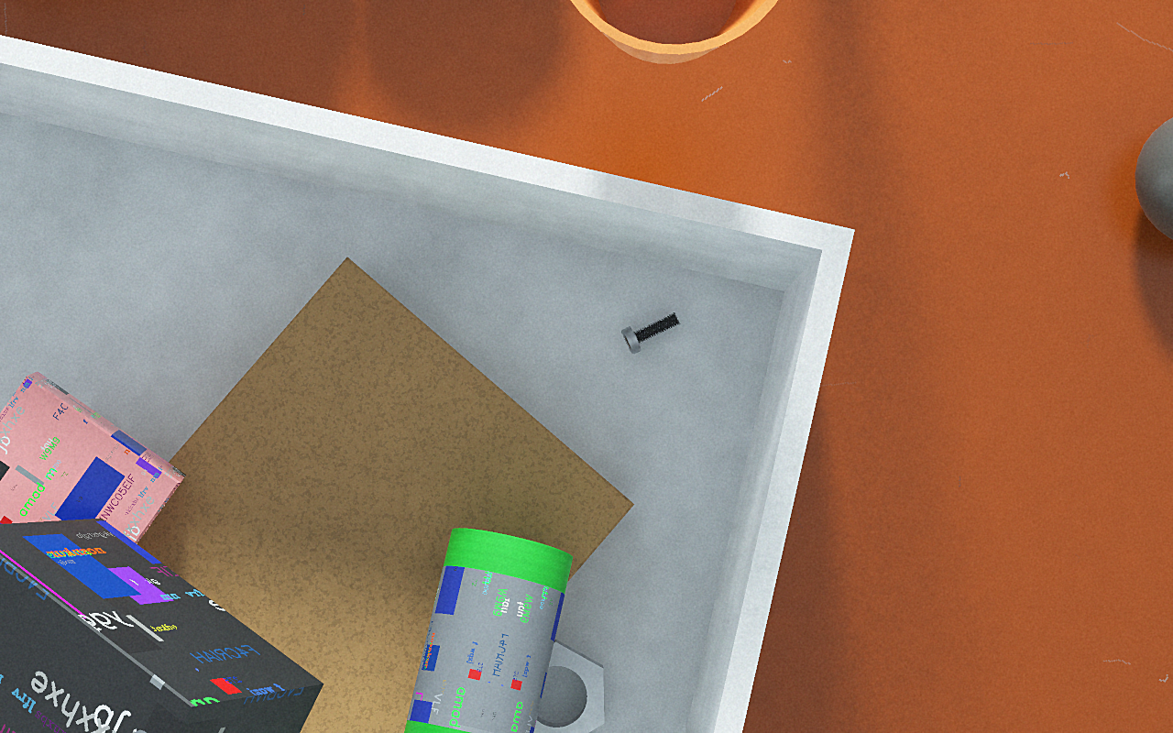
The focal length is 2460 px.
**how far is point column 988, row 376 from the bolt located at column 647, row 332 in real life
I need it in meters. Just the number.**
0.145

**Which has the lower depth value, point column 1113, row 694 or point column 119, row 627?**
point column 119, row 627

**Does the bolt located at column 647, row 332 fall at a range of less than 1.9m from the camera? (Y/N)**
Y

